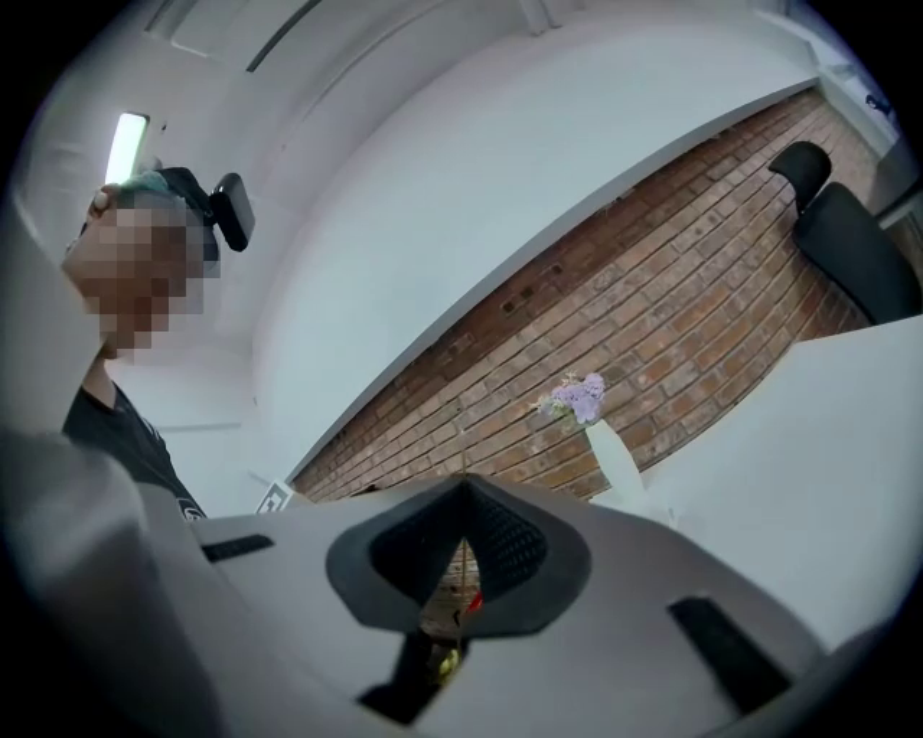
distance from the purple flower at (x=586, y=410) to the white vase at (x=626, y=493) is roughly 24 centimeters
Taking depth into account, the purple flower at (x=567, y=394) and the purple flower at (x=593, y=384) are 6 centimeters apart.
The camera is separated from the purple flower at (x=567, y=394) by 45 centimeters.
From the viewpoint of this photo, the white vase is 40 centimeters away.
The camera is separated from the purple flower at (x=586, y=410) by 41 centimeters.
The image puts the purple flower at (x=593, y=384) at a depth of 43 centimeters.
